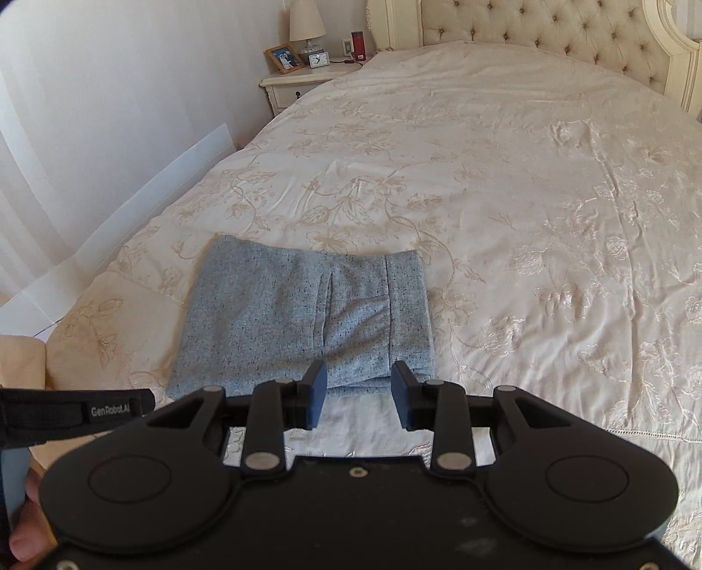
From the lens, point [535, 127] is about 0.727 m away.
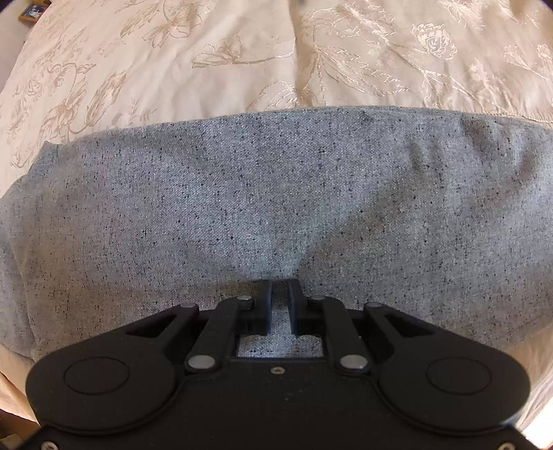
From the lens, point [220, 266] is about 0.151 m away.
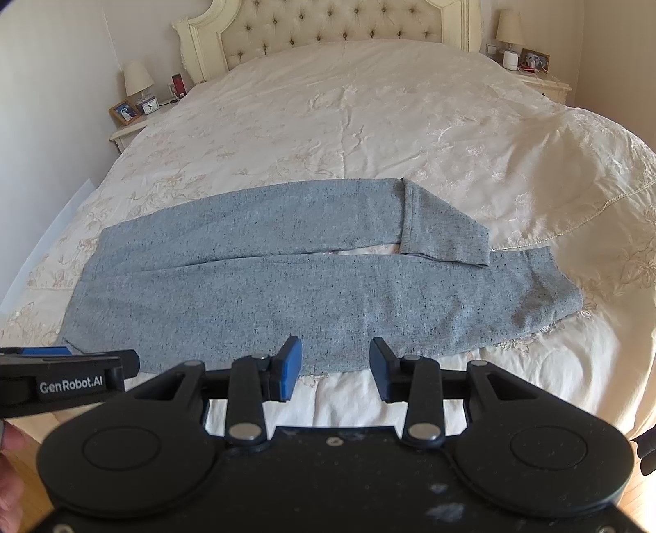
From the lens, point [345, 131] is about 0.756 m away.
